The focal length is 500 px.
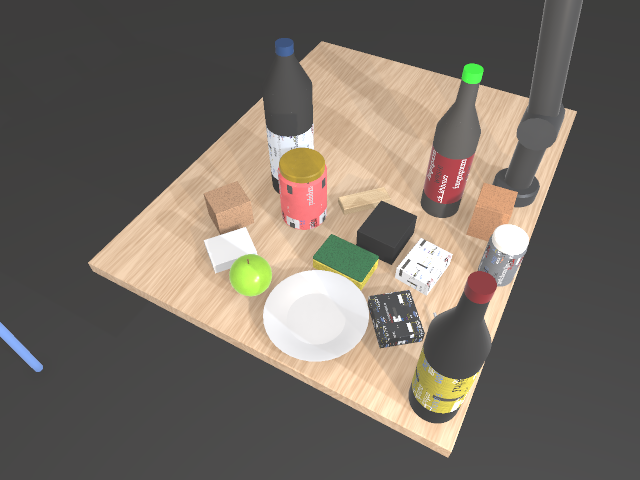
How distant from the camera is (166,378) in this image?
67.97 inches

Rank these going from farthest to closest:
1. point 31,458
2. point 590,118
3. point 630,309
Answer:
point 590,118 → point 630,309 → point 31,458

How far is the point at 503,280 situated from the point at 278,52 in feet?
1.754

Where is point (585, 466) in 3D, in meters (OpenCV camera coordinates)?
(0.811, 0.692, 1.532)

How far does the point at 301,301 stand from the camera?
2.813 feet

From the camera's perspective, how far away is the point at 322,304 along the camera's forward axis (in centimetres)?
85.3

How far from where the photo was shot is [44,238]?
2.135m

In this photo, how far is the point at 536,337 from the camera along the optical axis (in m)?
1.815

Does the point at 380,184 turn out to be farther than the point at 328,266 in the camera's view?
Yes

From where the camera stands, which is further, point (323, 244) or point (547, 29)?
point (323, 244)

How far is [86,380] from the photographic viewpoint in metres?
1.724

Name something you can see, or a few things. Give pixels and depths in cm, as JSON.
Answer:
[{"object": "plate", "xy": [316, 315], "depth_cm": 83.9}, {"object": "block", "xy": [363, 200], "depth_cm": 99.0}]

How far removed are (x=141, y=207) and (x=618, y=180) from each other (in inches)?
86.34

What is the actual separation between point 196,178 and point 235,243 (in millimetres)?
226

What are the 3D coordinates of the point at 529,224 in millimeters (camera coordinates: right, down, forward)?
(405, -30, 970)

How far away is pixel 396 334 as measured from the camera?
788 millimetres

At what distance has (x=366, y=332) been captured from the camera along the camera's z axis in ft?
2.699

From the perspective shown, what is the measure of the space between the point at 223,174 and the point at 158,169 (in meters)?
1.469
